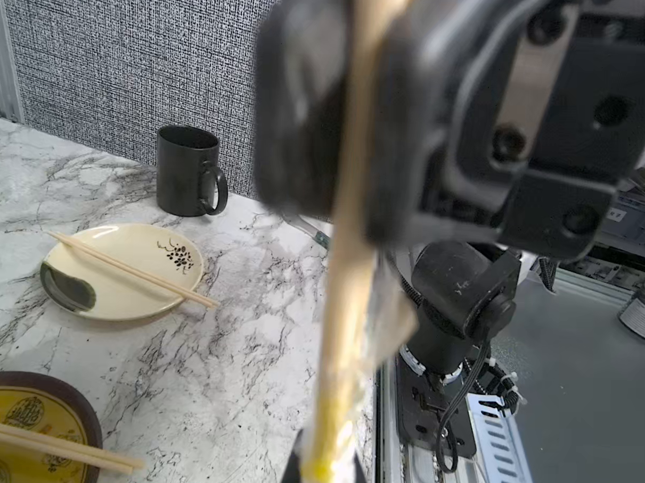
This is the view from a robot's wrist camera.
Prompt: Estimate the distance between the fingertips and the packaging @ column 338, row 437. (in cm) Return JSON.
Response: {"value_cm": 4.0}

